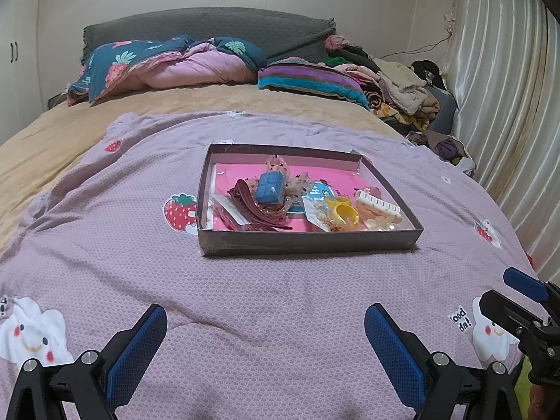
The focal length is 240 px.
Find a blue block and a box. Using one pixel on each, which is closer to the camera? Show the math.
Blue block: at (269, 192), depth ≈ 30.2 cm
Box: at (241, 159), depth ≈ 42.3 cm
Depths: 30.2 < 42.3
Closer: blue block
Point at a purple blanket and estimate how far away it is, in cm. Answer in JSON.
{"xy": [265, 385], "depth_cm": 17.4}
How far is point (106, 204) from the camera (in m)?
0.308
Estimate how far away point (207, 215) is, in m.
0.319
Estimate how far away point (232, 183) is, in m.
0.378
